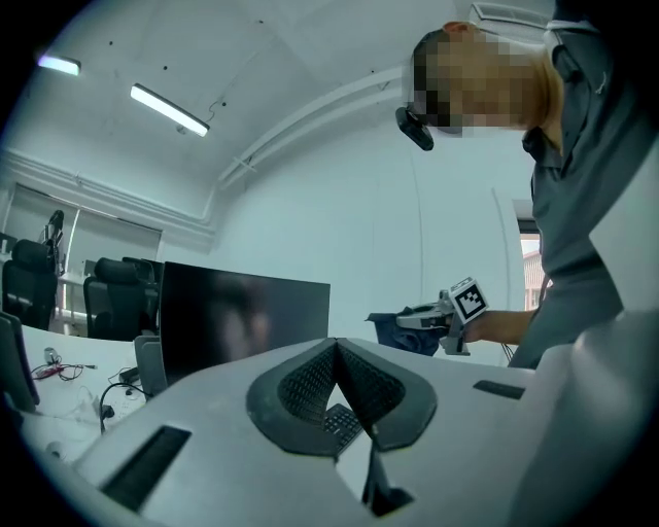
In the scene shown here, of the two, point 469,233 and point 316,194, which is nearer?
point 469,233

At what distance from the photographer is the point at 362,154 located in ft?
4.008

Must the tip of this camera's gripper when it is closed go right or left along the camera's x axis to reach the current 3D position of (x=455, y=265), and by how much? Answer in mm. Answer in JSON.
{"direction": "right", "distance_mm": 706}

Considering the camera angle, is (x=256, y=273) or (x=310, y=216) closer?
(x=310, y=216)

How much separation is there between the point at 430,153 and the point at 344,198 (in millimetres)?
769

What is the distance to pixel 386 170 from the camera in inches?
42.34

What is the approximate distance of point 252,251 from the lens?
1.782 m

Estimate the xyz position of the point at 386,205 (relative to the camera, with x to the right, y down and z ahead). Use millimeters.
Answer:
(396, -407, 1028)

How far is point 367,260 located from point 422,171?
77.3 cm

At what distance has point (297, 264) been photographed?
1.355m

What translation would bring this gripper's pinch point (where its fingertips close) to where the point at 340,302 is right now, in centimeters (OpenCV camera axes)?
(6.0, 22.4, 96.0)

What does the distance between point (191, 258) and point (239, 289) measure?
2900 mm

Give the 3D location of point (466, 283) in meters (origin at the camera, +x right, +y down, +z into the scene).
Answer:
(0.265, 0.041, 0.245)

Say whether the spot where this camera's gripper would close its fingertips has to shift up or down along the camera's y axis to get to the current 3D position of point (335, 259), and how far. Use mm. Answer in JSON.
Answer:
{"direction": "up", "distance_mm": 74}

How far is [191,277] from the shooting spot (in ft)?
0.839

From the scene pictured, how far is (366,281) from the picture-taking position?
1.004m

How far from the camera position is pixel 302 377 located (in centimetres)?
7.0

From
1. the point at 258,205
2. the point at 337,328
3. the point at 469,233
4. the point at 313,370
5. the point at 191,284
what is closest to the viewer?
the point at 313,370

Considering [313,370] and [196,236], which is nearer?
[313,370]

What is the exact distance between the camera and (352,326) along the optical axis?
98.6 centimetres

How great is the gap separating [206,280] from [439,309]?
516 millimetres

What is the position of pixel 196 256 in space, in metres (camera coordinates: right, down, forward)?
(-2.403, -0.105, 2.272)

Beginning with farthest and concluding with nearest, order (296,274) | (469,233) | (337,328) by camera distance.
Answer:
(296,274)
(337,328)
(469,233)

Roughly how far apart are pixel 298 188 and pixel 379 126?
105.5cm

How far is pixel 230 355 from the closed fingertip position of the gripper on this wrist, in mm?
366

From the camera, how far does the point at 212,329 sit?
0.928 feet

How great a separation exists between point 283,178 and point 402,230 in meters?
1.581
